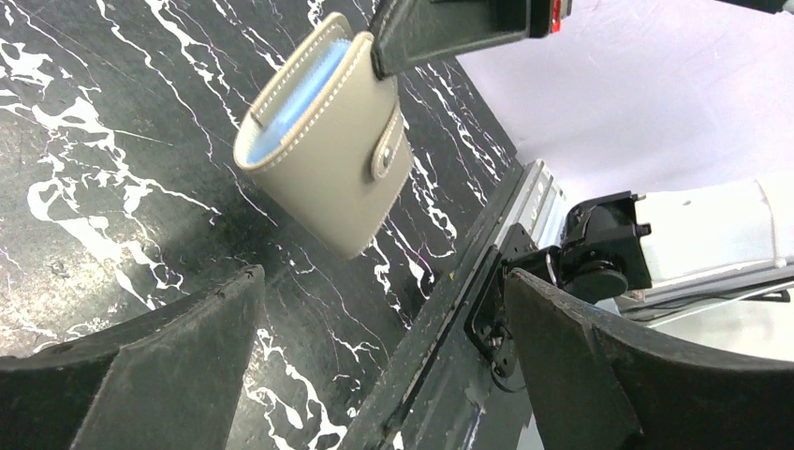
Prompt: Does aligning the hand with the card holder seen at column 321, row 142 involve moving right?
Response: No.

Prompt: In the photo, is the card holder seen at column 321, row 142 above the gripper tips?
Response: Yes.

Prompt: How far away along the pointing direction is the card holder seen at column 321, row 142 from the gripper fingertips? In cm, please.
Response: 4

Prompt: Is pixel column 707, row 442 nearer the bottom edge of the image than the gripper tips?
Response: Yes.

